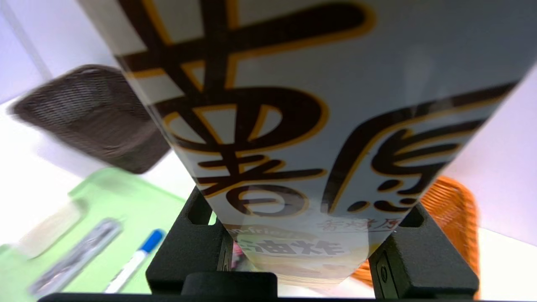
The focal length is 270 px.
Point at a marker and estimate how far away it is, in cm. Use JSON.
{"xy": [116, 284], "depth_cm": 35.4}
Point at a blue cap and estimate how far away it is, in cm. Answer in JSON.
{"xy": [153, 240], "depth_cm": 40.1}
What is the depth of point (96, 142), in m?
0.560
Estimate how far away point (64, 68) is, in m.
0.656
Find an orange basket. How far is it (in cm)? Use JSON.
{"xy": [448, 201], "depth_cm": 38.2}
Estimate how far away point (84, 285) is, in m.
0.365
